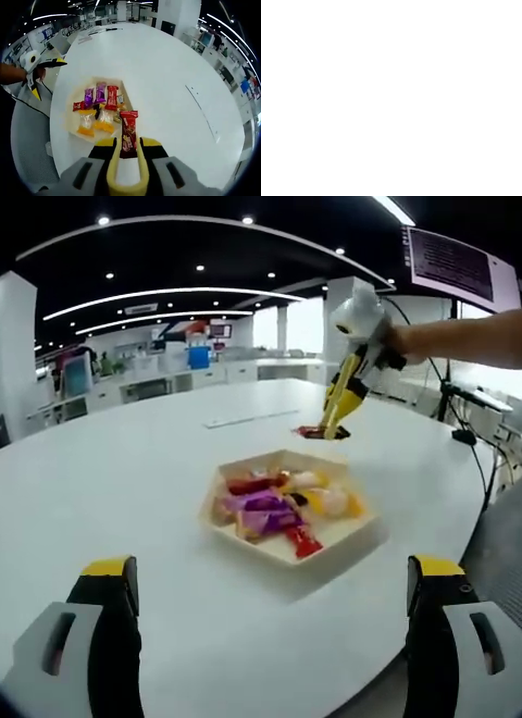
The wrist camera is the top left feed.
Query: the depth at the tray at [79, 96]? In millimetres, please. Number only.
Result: 262
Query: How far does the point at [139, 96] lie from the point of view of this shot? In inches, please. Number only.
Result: 10.9
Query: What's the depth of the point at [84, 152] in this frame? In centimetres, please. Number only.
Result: 18.0
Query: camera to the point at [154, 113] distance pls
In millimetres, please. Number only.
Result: 247
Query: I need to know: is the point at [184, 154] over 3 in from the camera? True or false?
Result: True
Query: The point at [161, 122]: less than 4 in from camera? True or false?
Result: False
